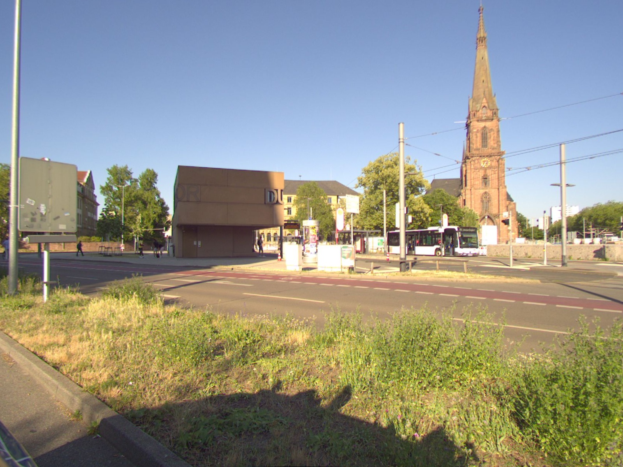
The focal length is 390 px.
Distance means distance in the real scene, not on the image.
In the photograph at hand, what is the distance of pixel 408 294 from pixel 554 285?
6401 millimetres

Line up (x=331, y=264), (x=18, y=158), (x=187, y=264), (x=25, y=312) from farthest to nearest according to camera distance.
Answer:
1. (x=187, y=264)
2. (x=331, y=264)
3. (x=18, y=158)
4. (x=25, y=312)

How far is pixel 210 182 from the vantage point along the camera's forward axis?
32.3 metres

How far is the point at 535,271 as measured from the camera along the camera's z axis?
22.0 m

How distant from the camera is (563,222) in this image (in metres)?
23.3

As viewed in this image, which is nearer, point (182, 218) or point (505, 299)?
point (505, 299)

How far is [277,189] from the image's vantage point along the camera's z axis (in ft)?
113

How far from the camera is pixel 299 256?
66.1 feet

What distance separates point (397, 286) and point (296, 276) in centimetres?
582

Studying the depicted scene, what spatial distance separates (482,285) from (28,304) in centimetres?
1319

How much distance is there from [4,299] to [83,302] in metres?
2.26

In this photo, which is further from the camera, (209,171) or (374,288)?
(209,171)

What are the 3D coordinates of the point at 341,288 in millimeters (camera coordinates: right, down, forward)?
(958, 1735, 12766)

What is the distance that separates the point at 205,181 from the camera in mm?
32172

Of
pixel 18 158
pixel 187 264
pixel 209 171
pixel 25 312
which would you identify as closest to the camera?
pixel 25 312

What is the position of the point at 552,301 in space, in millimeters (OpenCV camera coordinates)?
(5961, 1625, 9848)

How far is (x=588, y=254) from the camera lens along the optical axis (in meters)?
34.6

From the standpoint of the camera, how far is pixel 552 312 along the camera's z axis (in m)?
8.49

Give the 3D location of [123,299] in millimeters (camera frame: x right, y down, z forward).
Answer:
(-4311, 1456, 8741)

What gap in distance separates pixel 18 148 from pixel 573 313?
14080mm

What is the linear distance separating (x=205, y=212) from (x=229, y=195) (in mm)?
2527

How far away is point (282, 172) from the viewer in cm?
3469

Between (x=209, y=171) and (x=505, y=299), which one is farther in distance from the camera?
(x=209, y=171)
